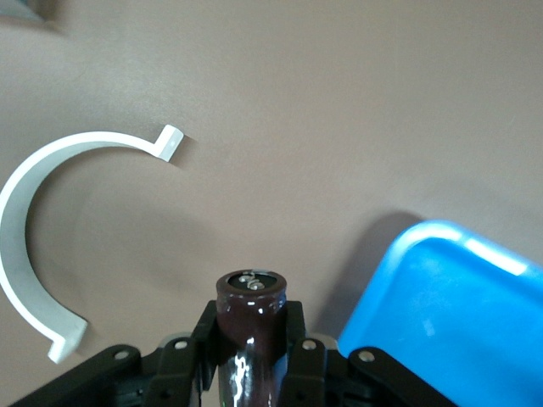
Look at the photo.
How far from the camera would you say the spot at pixel 111,248 is? I need it in centimeters. Digits only.
26.5
How far from the camera would you say the spot at pixel 443,86 is? I need it in centimeters. Digits only.
25.9
How far from the camera would you say the spot at pixel 248,374 is? I need it in centimeters. Digits only.
13.6
How far from the camera would you say the spot at pixel 61,31 is? I need it in centimeters. Digits only.
25.1
How far from the camera would you say the spot at pixel 351,181 is? I need it in centimeters. Digits only.
26.4
How far from the camera would you say the spot at pixel 506,69 is? I need it in centimeters. Digits only.
25.9
Checking: how far is the spot at pixel 160,59 from my camera right now? I need it in centimeters. Digits only.
25.4
What is the direct line distance between the spot at pixel 248,374 and the spot at pixel 111,248? I need it in centimeters. Digits only.
18.1
